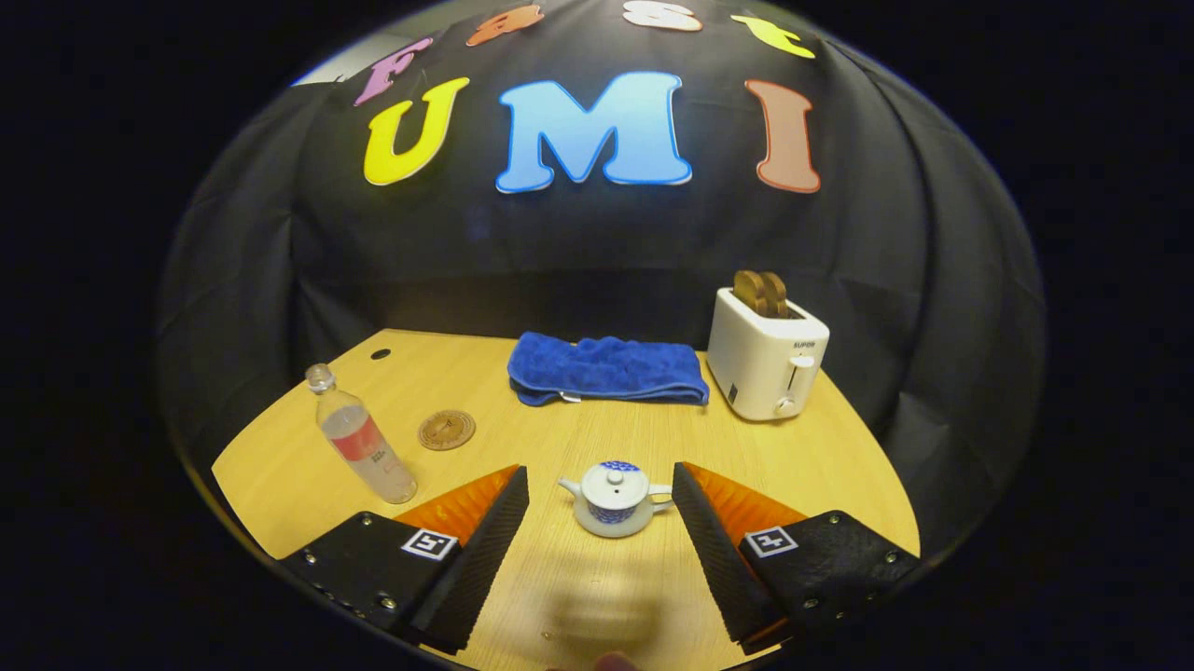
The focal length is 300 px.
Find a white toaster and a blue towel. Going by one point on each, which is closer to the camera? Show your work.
White toaster: at (765, 350), depth ≈ 33.9 cm
Blue towel: at (603, 369), depth ≈ 48.5 cm
Compare the depths: 33.9 < 48.5
Closer: white toaster
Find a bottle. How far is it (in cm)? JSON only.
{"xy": [387, 478], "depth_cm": 22.9}
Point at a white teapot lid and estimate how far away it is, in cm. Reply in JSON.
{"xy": [616, 483], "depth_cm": 23.2}
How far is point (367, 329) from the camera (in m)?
0.71
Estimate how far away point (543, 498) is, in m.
0.28
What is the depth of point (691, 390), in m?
0.44
